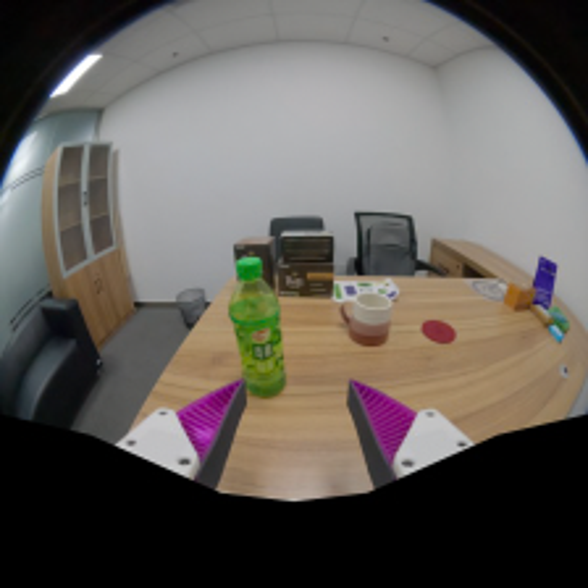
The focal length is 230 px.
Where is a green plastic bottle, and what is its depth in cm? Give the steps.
Location: (255, 332)
Opposite edges: (236, 329), (280, 325)
Size in the image = sqrt((280 - 236)**2 + (329 - 325)**2) = 44 px
True size ~ 5.5 cm
Depth = focal length * true size / size in the image = 230 * 5.5 / 44 = 28.8 cm
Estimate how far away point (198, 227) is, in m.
1.742
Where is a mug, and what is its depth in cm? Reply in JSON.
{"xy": [371, 316], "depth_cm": 39.2}
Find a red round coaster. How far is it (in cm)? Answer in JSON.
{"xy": [442, 334], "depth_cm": 41.8}
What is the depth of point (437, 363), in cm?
34.8
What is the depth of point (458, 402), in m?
0.256
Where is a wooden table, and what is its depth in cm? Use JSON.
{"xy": [395, 368], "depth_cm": 35.2}
